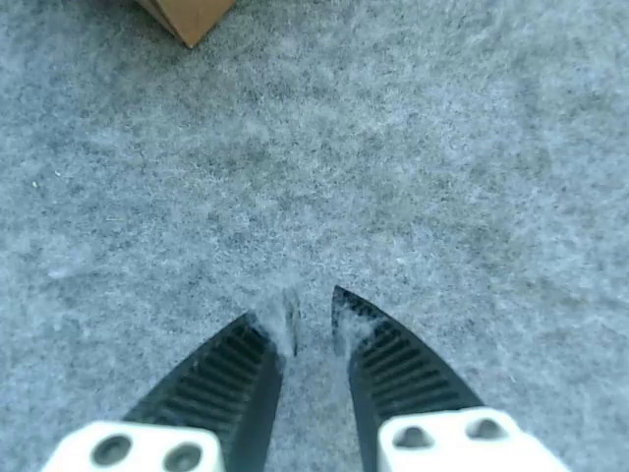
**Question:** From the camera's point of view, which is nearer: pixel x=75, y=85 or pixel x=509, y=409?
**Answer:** The nearer one is pixel x=509, y=409.

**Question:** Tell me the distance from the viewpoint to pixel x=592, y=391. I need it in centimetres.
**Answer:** Somewhere near 12.5 cm.

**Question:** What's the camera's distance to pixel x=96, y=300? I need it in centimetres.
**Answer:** It's roughly 14.0 cm from the lens.

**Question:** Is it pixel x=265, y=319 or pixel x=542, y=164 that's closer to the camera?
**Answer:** Pixel x=265, y=319 is the nearer one.

